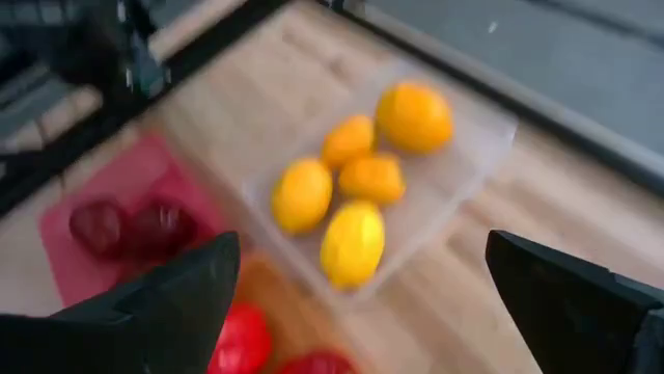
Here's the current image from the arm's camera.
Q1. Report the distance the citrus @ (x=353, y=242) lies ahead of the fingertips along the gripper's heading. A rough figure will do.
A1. Along the gripper's pointing direction, the citrus @ (x=353, y=242) lies ahead of the fingertips by 0.19 m.

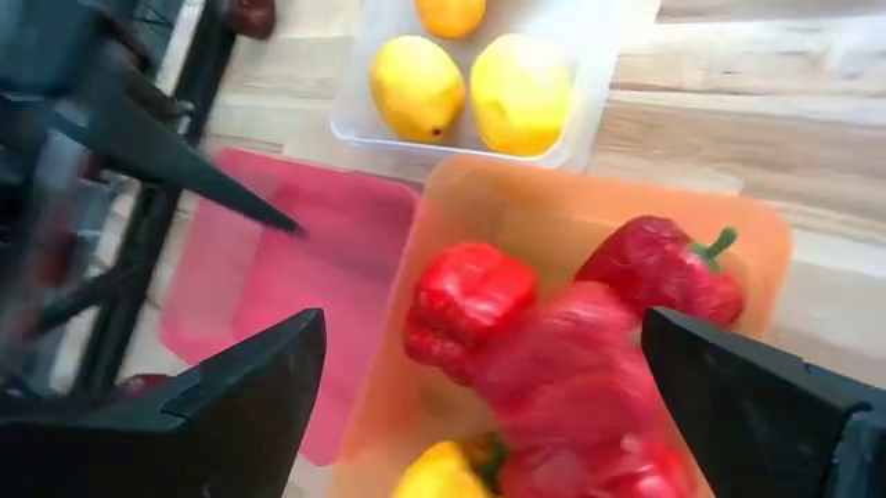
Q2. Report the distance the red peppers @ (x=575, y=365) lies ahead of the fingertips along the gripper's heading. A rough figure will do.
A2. Along the gripper's pointing direction, the red peppers @ (x=575, y=365) lies ahead of the fingertips by 0.06 m.

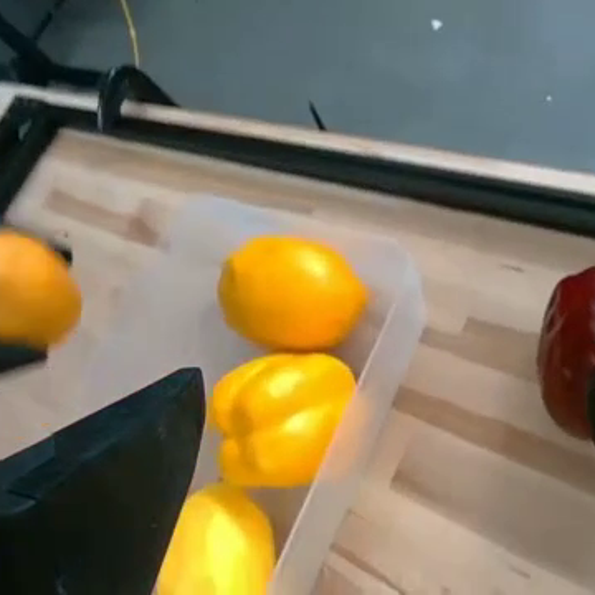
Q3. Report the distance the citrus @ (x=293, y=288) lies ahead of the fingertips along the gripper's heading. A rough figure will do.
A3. Along the gripper's pointing direction, the citrus @ (x=293, y=288) lies ahead of the fingertips by 0.20 m.

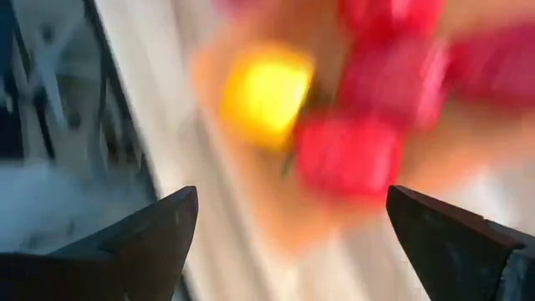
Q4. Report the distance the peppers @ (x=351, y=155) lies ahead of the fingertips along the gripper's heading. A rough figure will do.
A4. Along the gripper's pointing direction, the peppers @ (x=351, y=155) lies ahead of the fingertips by 0.08 m.

